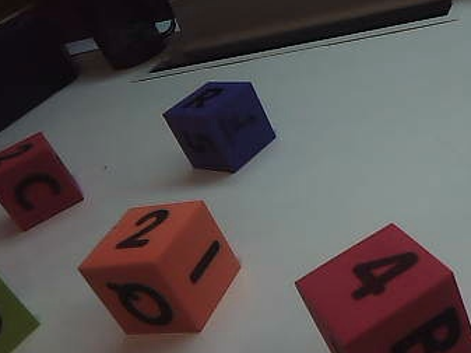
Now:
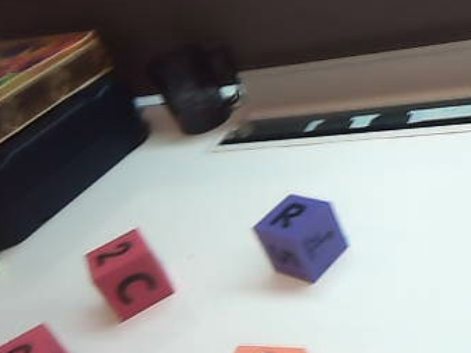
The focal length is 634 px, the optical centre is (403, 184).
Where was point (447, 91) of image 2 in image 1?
[391, 1]
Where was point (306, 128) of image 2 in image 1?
[241, 48]
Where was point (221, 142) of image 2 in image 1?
[150, 71]
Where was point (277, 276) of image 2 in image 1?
[196, 172]
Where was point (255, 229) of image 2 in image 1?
[165, 116]
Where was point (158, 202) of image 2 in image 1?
[79, 127]
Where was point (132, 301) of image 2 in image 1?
[33, 208]
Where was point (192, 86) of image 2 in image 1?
[120, 17]
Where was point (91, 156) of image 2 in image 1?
[11, 91]
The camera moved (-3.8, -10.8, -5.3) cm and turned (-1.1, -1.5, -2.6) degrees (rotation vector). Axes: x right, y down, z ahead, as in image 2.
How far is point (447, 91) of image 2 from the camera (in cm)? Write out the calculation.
Match in image 1: (391, 1)
Lens distortion: small
Without the rotation = (391, 1) rotated by (1.1, 1.5, 2.6) degrees = (416, -12)
Parallax in y = -12 - 91 = -103 px
Pixels from centre = -12 - 184 = -196 px
Depth = (focal length * move down - pixels from centre * move ahead) / parallax = (634 * (-10.8) - (-196) * (-5.3)) / (-103) = (-6847.2 - 1038.8) / (-103) = -7886 / (-103) = 76.6 cm
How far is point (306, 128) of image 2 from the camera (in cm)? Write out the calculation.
Match in image 1: (241, 48)
Lens distortion: small
Without the rotation = (241, 48) rotated by (1.1, 1.5, 2.6) degrees = (264, 29)
Parallax in y = 29 - 128 = -99 px
Pixels from centre = 29 - 184 = -155 px
Depth = (focal length * move down - pixels from centre * move ahead) / parallax = (634 * (-10.8) - (-155) * (-5.3)) / (-99) = (-6847.2 - 821.5) / (-99) = -7668.7 / (-99) = 77.5 cm
